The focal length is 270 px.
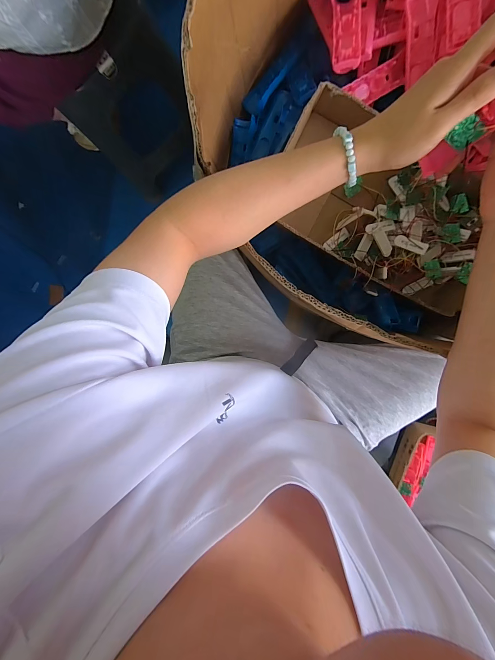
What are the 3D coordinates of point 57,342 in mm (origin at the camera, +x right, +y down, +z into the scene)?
(-126, 8, 180)

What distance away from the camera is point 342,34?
44.6 cm

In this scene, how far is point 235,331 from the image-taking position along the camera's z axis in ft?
1.738

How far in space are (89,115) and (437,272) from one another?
90.9 cm

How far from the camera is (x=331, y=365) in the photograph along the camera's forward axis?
520 millimetres

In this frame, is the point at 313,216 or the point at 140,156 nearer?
the point at 313,216

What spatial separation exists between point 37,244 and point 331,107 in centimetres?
157.3

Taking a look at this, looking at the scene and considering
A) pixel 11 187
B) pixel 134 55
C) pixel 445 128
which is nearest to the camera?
pixel 445 128

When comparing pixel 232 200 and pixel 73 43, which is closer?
pixel 232 200

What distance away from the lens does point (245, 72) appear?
1.656 feet

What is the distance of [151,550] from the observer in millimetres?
135

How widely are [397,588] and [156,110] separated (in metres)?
1.147

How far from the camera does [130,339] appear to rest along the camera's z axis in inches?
8.40

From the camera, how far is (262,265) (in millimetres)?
344

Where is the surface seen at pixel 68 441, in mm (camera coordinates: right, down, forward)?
(-98, 61, 149)

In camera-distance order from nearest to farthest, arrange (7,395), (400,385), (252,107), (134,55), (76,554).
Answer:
(76,554)
(7,395)
(400,385)
(252,107)
(134,55)

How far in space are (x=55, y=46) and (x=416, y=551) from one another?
910 mm

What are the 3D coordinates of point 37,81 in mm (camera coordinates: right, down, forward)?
(-447, -529, 578)

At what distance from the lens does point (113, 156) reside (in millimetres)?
848

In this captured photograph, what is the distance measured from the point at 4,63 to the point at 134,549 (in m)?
0.827

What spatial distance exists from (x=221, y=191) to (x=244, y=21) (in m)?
0.363

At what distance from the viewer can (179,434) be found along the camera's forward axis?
19.0 cm

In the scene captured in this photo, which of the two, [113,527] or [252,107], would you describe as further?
[252,107]
